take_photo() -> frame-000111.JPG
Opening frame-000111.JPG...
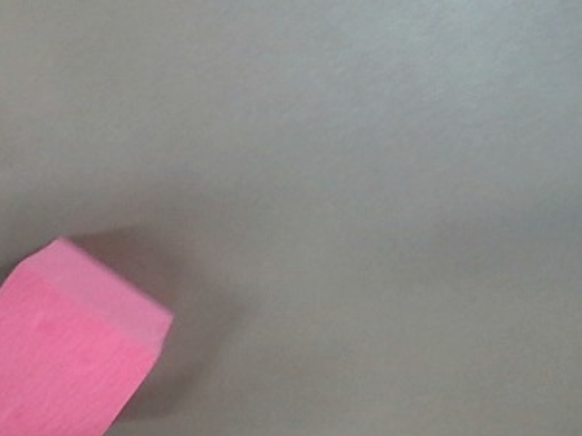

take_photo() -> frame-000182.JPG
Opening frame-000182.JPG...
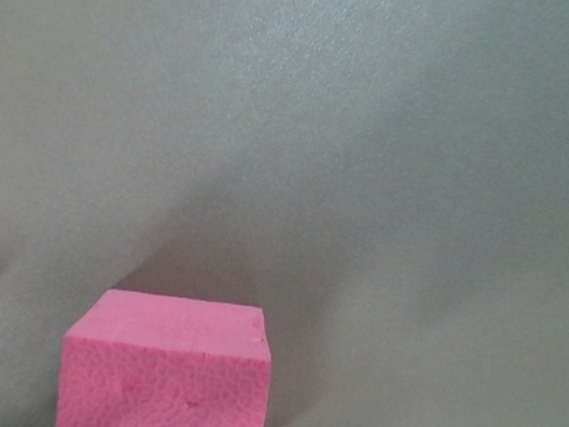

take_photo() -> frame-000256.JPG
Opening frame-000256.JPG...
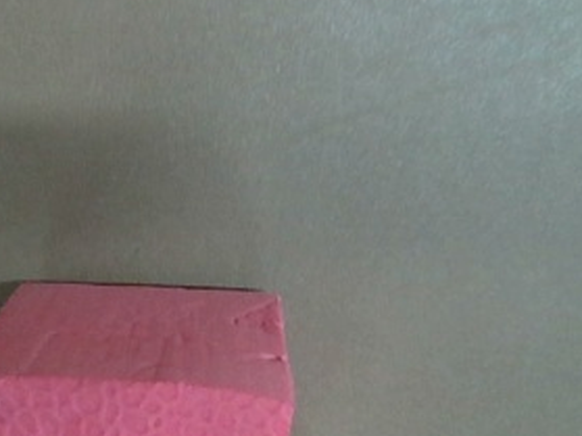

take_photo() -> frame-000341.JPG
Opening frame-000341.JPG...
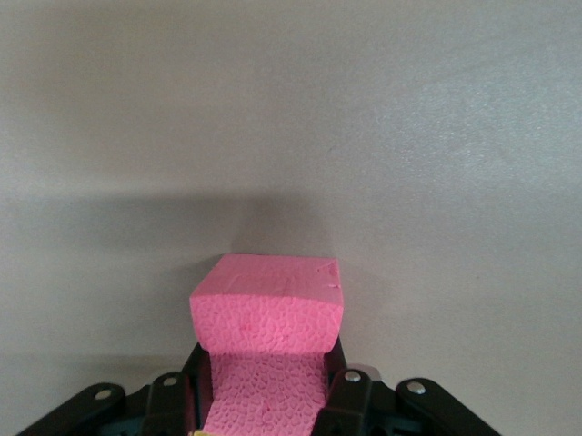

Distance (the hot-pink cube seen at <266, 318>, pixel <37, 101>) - 174 mm.
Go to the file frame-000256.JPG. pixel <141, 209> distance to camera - 188 mm.
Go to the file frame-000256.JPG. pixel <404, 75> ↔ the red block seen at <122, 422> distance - 107 mm.
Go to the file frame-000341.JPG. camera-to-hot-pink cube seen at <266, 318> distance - 128 mm.
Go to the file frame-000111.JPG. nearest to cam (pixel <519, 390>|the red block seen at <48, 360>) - The red block seen at <48, 360>.
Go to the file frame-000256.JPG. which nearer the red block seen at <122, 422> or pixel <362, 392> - The red block seen at <122, 422>.
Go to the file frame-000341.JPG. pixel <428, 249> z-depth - 183 mm.
